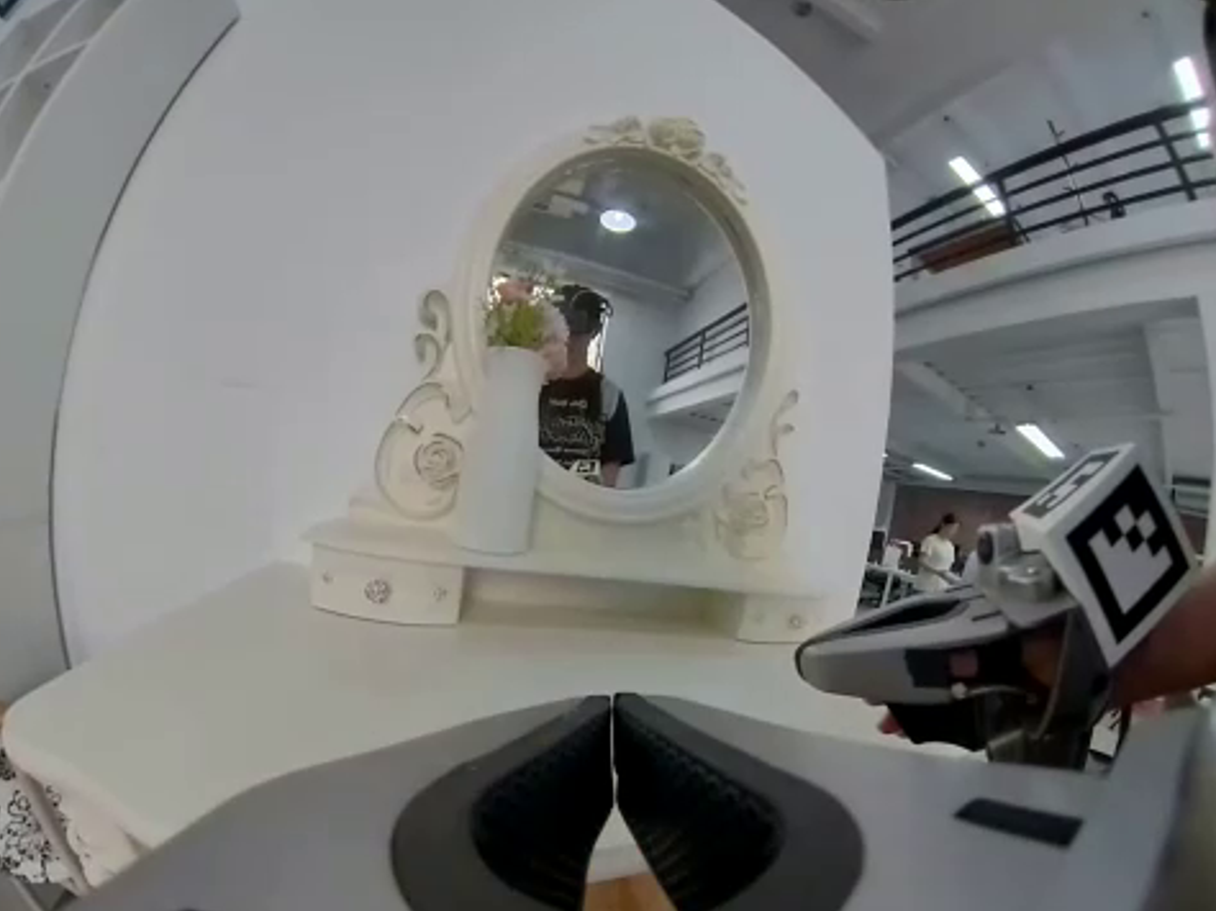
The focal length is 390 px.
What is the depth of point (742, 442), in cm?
62.3
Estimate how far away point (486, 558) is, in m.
0.42
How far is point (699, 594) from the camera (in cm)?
61.2
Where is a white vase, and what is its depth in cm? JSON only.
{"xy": [493, 447], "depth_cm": 42.7}
